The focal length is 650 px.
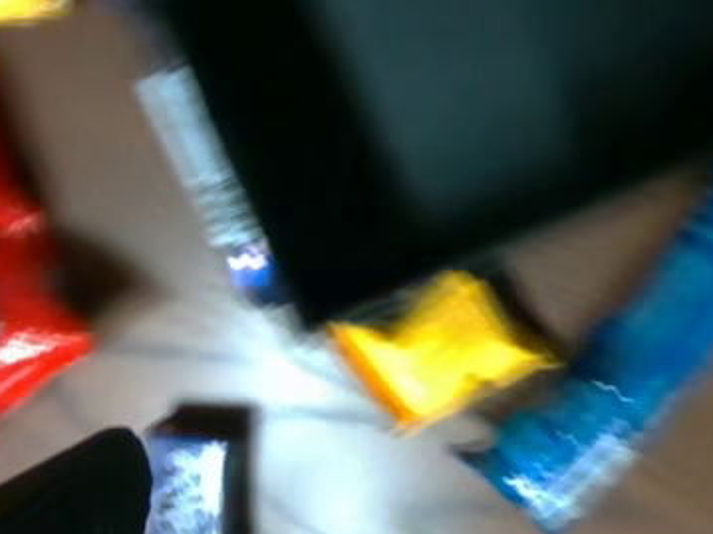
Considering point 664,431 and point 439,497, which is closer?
point 664,431

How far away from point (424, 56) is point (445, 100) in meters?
0.02

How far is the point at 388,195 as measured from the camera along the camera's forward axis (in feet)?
0.90

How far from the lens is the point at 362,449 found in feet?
0.98

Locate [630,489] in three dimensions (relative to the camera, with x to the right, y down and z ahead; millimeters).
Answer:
(122, 99, 276)

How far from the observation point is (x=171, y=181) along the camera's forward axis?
295 millimetres

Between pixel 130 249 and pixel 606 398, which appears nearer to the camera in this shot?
pixel 606 398

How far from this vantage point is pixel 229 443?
0.29m

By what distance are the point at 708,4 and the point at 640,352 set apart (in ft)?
0.46

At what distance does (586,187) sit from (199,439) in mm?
197

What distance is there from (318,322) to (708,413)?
0.18 m

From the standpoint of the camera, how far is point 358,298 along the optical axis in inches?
9.57

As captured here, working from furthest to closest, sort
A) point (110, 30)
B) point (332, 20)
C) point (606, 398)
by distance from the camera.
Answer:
point (110, 30) → point (332, 20) → point (606, 398)

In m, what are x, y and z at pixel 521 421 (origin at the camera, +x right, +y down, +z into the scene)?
(0.067, 0.062, 0.255)

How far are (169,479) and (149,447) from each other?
0.053 feet

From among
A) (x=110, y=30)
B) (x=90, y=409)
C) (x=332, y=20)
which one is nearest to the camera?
(x=332, y=20)

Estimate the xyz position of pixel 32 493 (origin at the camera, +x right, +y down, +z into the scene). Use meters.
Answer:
(-0.037, 0.026, 0.081)

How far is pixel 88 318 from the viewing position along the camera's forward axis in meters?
0.32

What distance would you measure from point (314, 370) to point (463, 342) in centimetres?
7.6

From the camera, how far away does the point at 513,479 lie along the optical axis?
0.25m

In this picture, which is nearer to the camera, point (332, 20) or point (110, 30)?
point (332, 20)

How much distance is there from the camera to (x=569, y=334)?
26.9 cm

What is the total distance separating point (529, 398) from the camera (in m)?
0.28
